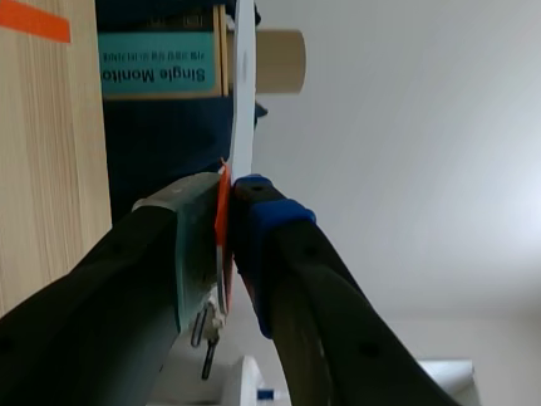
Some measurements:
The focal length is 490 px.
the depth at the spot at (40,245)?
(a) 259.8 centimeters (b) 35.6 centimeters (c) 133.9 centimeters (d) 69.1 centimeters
b
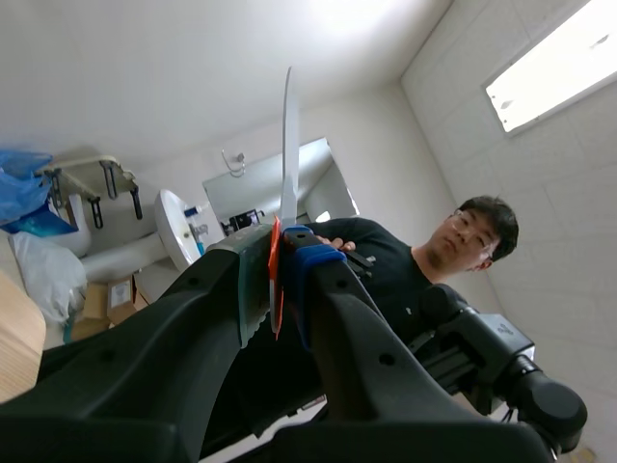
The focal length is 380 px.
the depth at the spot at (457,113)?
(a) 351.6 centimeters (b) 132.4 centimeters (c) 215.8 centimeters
c
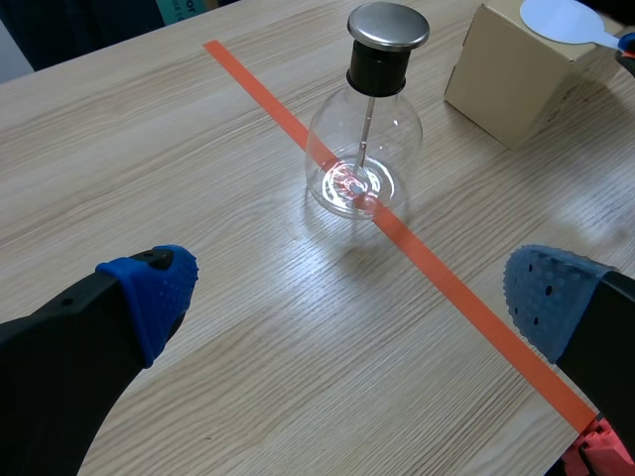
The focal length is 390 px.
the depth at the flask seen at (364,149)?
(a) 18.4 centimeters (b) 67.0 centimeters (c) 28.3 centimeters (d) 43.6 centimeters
c
